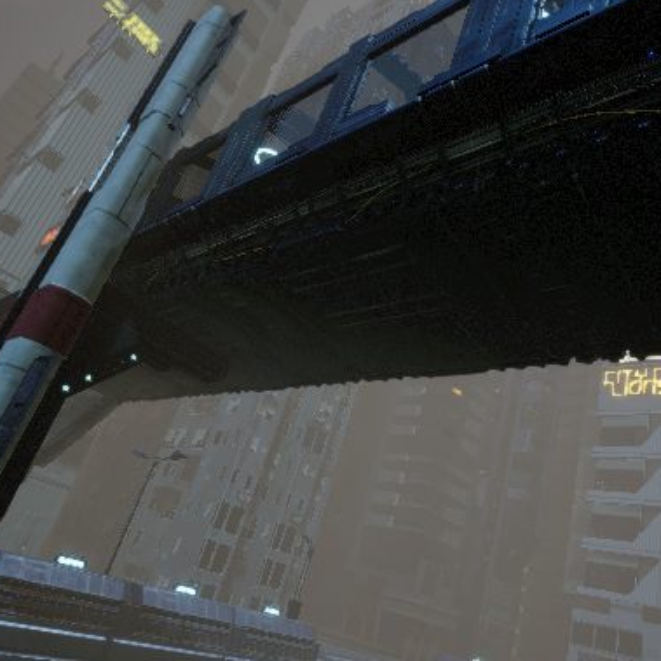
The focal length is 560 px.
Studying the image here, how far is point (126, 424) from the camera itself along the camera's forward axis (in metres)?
57.7

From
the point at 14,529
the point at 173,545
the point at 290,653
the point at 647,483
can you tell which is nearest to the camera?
the point at 290,653

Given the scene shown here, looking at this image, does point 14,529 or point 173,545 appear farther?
point 173,545

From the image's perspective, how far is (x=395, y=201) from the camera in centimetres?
761

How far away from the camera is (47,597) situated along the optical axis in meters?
22.3

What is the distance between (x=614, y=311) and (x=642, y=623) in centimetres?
6454

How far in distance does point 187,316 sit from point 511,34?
8.51m

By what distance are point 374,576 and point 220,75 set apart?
53.3m

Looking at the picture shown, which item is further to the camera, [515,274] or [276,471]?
[276,471]

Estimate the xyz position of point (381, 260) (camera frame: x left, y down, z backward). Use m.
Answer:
(-0.81, -1.03, -8.59)

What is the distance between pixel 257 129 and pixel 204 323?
4169 millimetres

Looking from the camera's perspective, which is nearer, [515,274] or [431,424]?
[515,274]

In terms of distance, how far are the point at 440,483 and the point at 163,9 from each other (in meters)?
55.4

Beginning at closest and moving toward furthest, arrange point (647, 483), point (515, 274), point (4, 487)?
point (515, 274) → point (4, 487) → point (647, 483)

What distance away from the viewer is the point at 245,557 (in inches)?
1806

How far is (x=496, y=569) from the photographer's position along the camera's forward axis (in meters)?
65.2

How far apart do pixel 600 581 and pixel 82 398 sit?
6235 centimetres

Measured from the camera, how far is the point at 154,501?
167ft

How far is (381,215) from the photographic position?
7671mm

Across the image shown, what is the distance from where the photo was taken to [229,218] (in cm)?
1035

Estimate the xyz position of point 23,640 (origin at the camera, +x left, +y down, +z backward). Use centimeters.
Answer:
(1120, 1154, -2109)

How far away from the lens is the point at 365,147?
25.7ft

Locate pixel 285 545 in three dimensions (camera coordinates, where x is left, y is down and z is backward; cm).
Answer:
(373, 1851, -4710)
